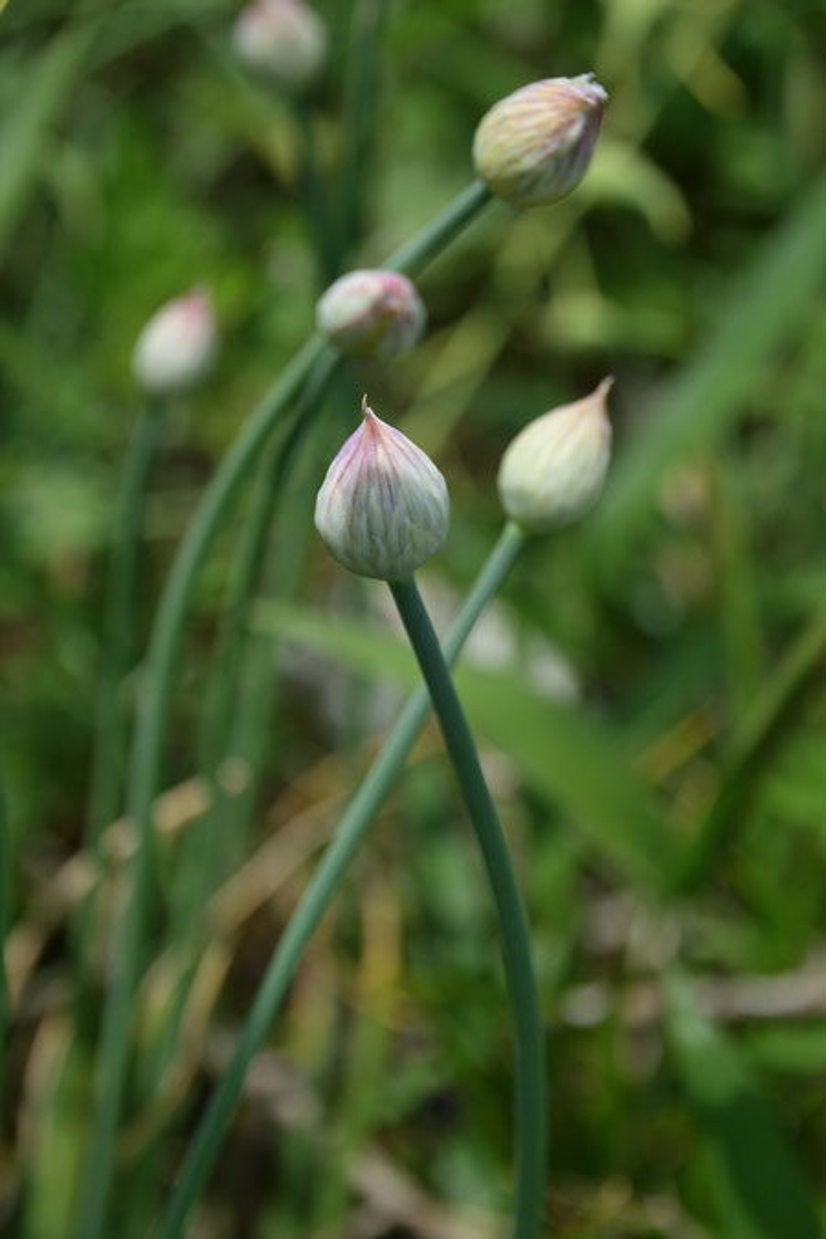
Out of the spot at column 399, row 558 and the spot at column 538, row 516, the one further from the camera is the spot at column 538, row 516.
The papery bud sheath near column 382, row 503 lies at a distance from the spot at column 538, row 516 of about 0.04m.
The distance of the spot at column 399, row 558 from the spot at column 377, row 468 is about 0.01m.
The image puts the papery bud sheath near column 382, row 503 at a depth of 0.22m.
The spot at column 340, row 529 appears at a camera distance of 0.23m.
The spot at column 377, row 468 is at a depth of 0.23m.
